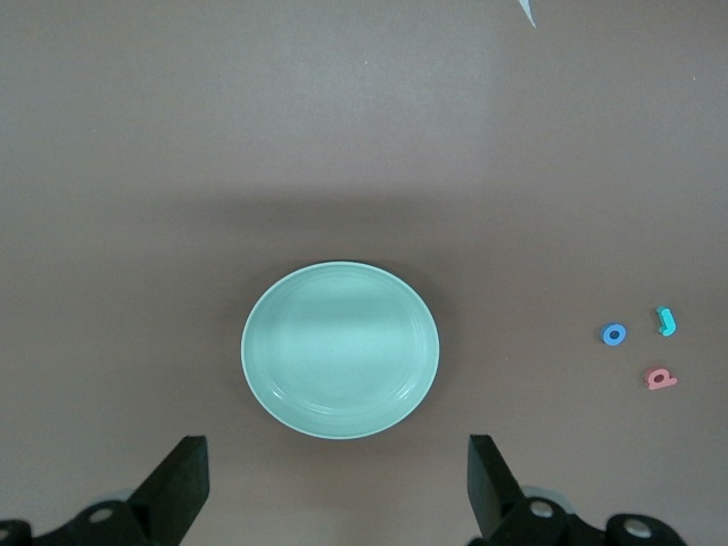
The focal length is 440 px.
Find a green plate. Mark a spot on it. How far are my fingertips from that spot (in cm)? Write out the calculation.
Where the fingertips would meet: at (339, 444), depth ≈ 16.4 cm
Green plate: at (339, 349), depth ≈ 46.2 cm
Ahead = object depth - fingertip depth = 46.2 - 16.4 = 29.8 cm
Right of the fingertips ≈ -1.9 cm
Down from the fingertips ≈ 1.3 cm
Total distance = √(ahead² + right² + down²) = √(29.8² + (-1.9)² + 1.3²) = 29.9 cm
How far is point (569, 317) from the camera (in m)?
0.47
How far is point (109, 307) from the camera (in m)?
0.44
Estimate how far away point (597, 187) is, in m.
0.43
